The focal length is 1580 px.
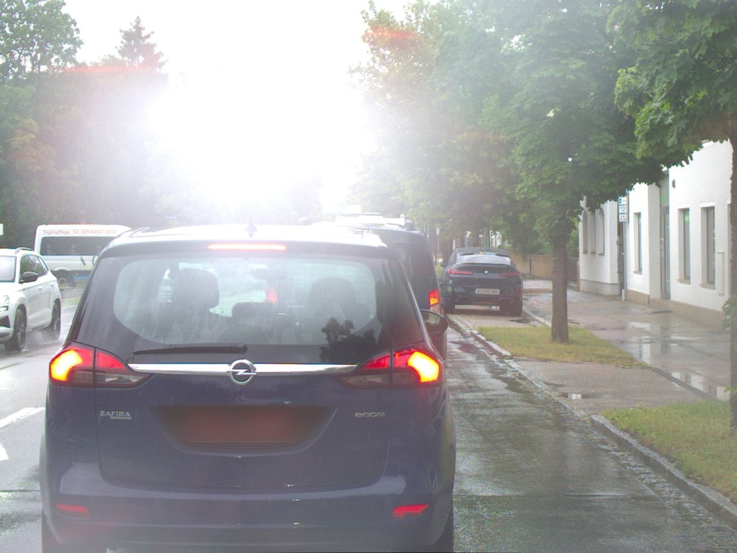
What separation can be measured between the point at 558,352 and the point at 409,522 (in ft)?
55.0

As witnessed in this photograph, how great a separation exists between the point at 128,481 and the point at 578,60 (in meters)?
17.6

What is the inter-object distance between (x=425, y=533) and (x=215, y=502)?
85cm

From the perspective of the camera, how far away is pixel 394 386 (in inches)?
248

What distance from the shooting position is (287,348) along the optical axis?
6280 mm

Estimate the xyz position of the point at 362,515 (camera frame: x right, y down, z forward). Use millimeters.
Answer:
(-23, 932, 6199)

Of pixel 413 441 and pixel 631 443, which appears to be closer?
pixel 413 441

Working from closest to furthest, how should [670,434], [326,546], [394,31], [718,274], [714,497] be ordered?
1. [326,546]
2. [714,497]
3. [670,434]
4. [718,274]
5. [394,31]

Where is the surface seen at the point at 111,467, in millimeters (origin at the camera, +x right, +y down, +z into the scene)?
(-1021, 753, 6288)

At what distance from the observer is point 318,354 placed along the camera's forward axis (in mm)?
6243

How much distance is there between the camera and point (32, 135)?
2014 inches

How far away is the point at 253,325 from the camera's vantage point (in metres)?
6.30

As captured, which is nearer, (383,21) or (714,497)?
(714,497)

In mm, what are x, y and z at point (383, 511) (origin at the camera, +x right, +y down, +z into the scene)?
(58, 926, 6254)

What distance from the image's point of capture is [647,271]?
4345 centimetres

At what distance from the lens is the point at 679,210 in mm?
39943

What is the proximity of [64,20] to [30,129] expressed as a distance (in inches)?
162

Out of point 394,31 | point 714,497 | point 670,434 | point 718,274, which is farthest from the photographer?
point 394,31

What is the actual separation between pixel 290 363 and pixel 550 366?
1494 cm

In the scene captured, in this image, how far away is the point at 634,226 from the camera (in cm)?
4883

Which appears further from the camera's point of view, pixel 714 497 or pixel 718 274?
pixel 718 274

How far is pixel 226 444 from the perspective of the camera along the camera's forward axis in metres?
6.26

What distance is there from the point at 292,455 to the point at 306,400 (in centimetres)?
22
